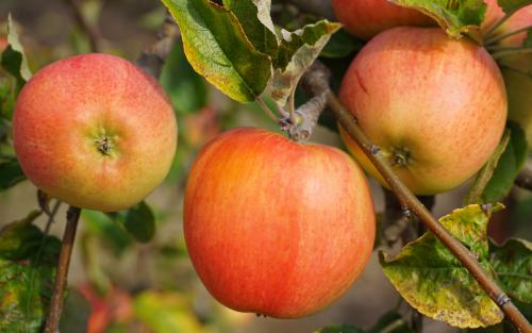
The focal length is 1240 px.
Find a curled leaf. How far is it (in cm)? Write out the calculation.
Pixel: (446, 272)
Edges: (437, 319), (460, 209)
Size in the image = √((460 − 437)² + (319 − 209)²) = 112 px
Real size ≈ 4.5 cm
Distance from the camera = focal length × real size ÷ size in the image = 1240 × 4.5 ÷ 112 = 49.8 cm
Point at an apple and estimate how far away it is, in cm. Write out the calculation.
Pixel: (276, 223)
Edges: (190, 170), (359, 272)
Size in the image = √((359 − 190)² + (272 − 170)²) = 197 px
Real size ≈ 7.7 cm
Distance from the camera = focal length × real size ÷ size in the image = 1240 × 7.7 ÷ 197 = 48.5 cm
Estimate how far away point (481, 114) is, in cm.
50.4
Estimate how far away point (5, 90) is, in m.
0.581
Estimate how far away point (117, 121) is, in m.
0.504
